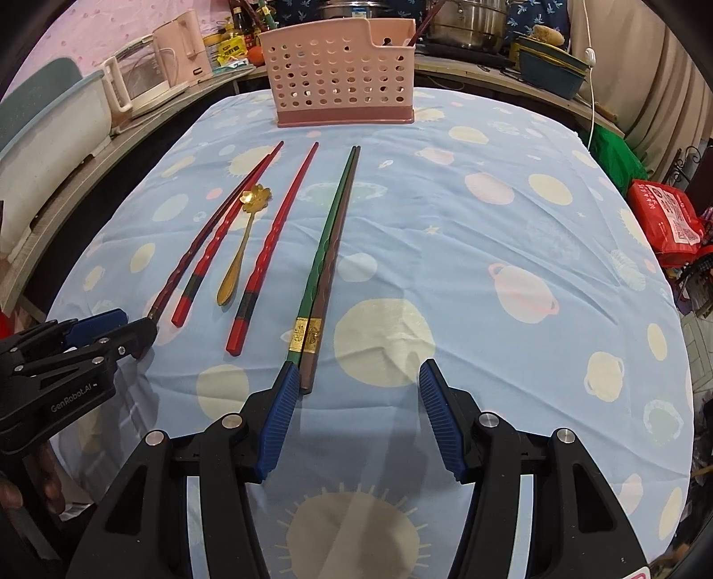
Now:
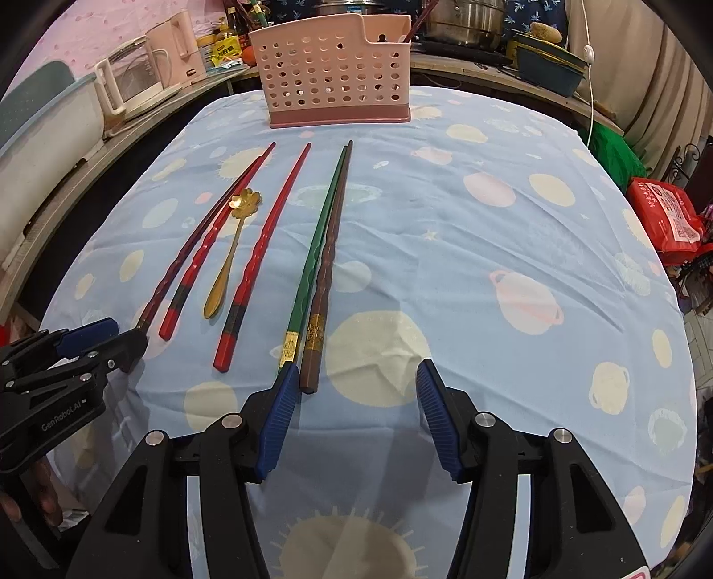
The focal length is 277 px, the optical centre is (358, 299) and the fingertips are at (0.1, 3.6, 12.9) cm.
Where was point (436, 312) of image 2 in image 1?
[438, 301]
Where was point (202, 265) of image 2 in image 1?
[215, 256]
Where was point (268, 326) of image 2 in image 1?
[279, 312]
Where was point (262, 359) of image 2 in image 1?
[273, 343]
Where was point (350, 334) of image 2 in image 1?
[357, 320]
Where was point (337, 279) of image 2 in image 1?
[344, 270]
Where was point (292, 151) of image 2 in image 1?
[300, 150]
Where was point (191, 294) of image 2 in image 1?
[204, 283]
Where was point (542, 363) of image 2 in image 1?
[538, 350]
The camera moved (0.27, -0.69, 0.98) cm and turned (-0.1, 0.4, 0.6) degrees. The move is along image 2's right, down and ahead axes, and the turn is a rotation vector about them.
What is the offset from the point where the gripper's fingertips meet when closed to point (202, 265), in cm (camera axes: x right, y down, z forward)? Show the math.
In image 1: (215, 256)
Lens distortion: too large to triangulate
Depth by eye ≈ 17.7 cm
Right of the camera ≈ -11.3 cm
Down from the camera ≈ -2.5 cm
From the fingertips = (right, down, depth) - fingertips = (-11.3, -2.5, 17.7) - (0.1, 3.6, 12.9) = (-11.4, -6.1, 4.8) cm
Would the fingertips close on that exact spot? no
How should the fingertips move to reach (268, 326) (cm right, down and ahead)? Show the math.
In image 1: (279, 312)
Lens distortion: small
With the camera's turn undone = (279, 312) rotated by (0.1, -0.4, -0.6) degrees = (277, 312)
Disparity in y = 312 - 326 = -14 px
Pixels from centre = 312 - 299 = 13 px
Depth = (focal length * move down - pixels from centre * move ahead) / disparity = (277 * (-0.69) - 13 * 0.98) / (-14) = (-191.13 - 12.74) / (-14) = -203.87 / (-14) = 14.6 cm
Right of the camera ≈ -5.0 cm
Down from the camera ≈ 1.5 cm
From the fingertips = (right, down, depth) - fingertips = (-5.0, 1.5, 14.6) - (0.1, 3.6, 12.9) = (-5.1, -2.1, 1.7) cm
Would the fingertips close on that exact spot? no
